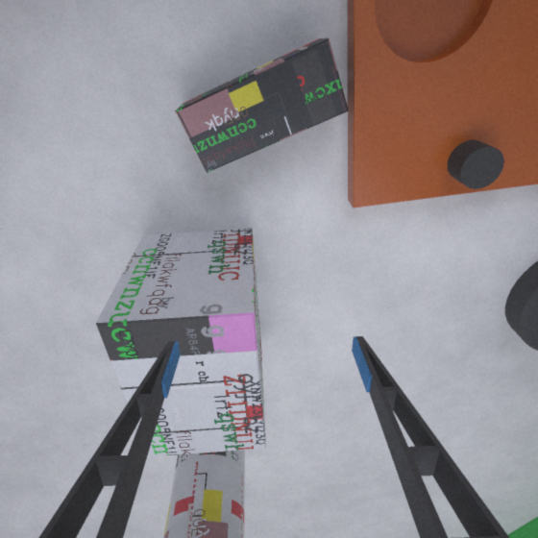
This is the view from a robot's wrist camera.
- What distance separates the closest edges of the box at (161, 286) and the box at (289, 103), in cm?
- 4.5 cm
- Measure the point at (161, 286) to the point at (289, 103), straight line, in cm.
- 10.7 cm
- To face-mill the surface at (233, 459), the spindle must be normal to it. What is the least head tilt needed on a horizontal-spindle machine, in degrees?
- 0 deg
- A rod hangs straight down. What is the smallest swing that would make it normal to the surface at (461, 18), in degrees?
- 0 deg
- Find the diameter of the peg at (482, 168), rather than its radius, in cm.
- 2.2 cm
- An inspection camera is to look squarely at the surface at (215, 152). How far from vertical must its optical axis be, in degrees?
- 0 deg
